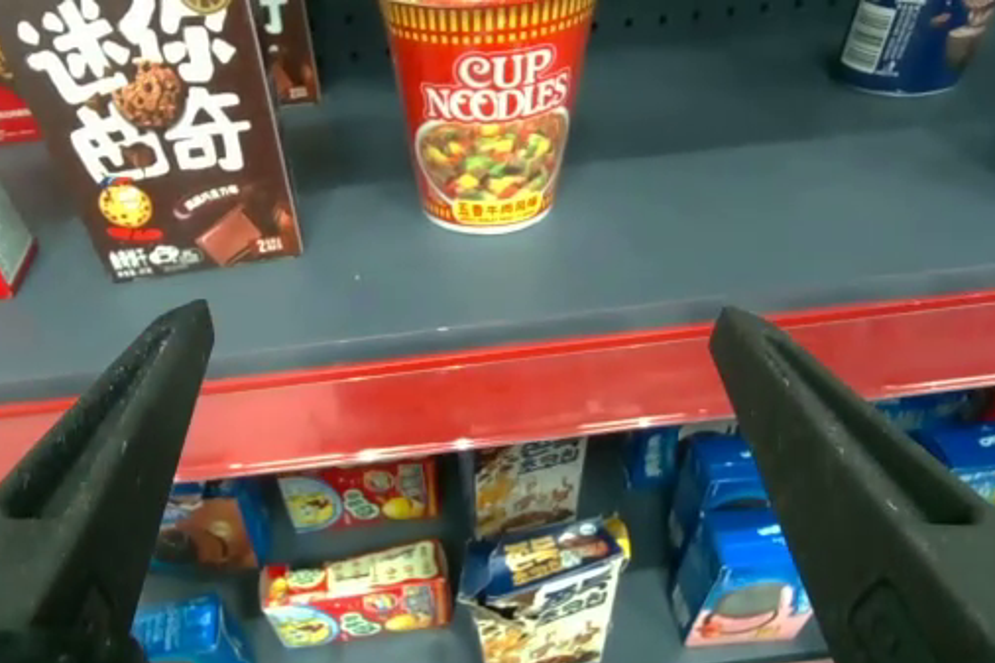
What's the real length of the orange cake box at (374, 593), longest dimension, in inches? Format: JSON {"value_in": 5.3}
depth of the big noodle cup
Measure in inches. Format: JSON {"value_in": 8.3}
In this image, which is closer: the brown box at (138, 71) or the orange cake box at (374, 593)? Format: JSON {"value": "brown box"}
